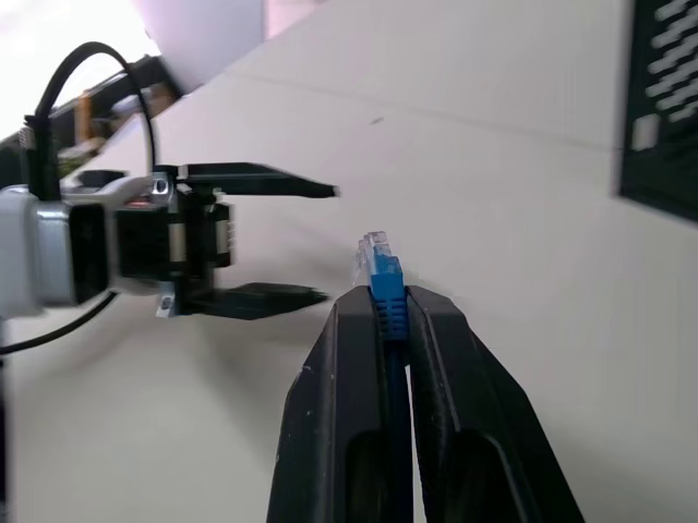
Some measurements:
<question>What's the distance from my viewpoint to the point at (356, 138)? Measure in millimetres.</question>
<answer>375 millimetres</answer>
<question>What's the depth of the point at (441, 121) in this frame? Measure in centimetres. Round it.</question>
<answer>34 centimetres</answer>
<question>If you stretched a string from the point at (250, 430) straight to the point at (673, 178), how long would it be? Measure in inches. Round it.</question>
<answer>9 inches</answer>
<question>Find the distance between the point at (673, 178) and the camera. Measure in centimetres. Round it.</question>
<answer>20 centimetres</answer>
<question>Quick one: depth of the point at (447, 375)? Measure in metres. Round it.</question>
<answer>0.06 metres</answer>
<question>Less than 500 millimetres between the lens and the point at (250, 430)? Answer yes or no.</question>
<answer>Yes</answer>
